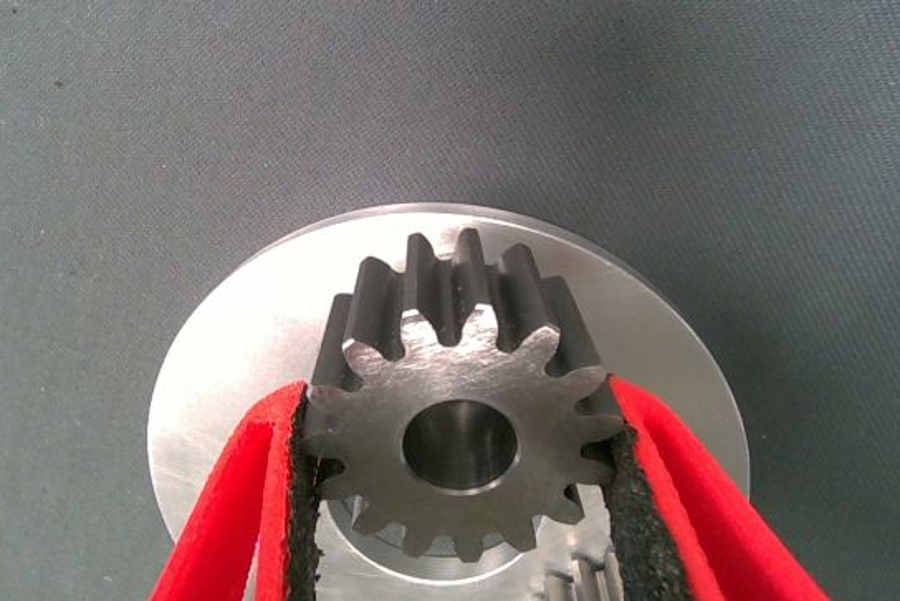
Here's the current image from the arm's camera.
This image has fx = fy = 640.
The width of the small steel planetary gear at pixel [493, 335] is 4 cm.
